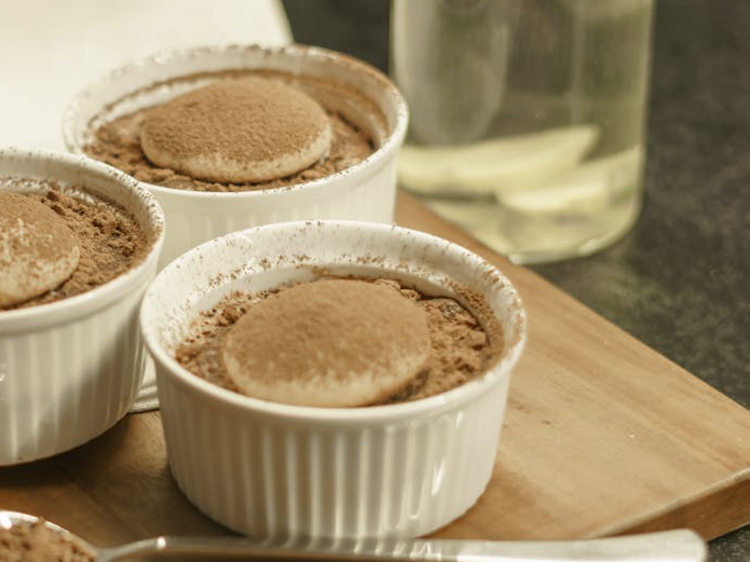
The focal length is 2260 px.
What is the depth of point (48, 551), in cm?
50.0
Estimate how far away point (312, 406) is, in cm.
49.6
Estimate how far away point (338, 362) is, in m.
0.497
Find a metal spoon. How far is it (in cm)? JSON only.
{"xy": [344, 549], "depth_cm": 49.8}
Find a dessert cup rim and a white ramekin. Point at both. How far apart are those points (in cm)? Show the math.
Dessert cup rim: at (332, 412), depth ≈ 48.4 cm
White ramekin: at (329, 444), depth ≈ 48.9 cm
Offset in the image plane ≈ 0.7 cm
Depth offset = 48.9 − 48.4 = 0.5 cm
Straight-line distance = √(offset in the image plane² + depth offset²) = √(0.7² + 0.5²) = 0.9 cm
